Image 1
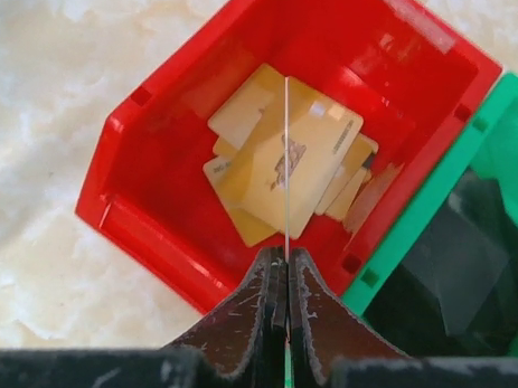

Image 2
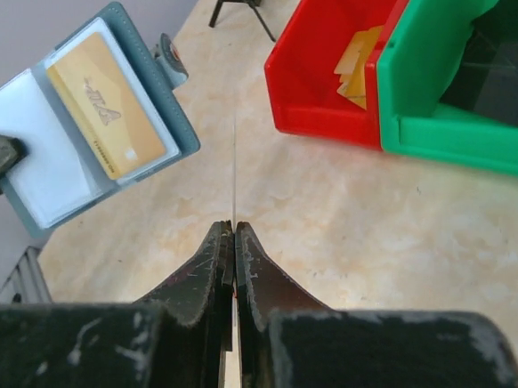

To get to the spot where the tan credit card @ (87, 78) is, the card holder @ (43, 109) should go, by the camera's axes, 36 mm right, 17 mm up and 14 mm back.
